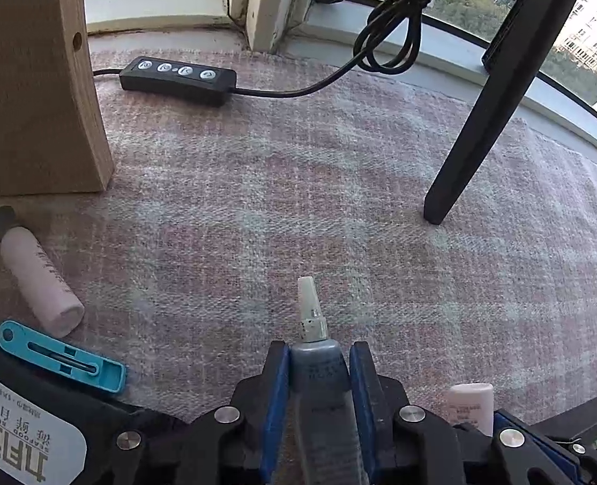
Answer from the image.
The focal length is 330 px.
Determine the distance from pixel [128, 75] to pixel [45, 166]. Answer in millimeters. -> 74 mm
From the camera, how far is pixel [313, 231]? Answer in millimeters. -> 163 mm
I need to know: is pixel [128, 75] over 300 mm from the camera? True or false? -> false
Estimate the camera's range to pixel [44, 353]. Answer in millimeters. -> 99 mm
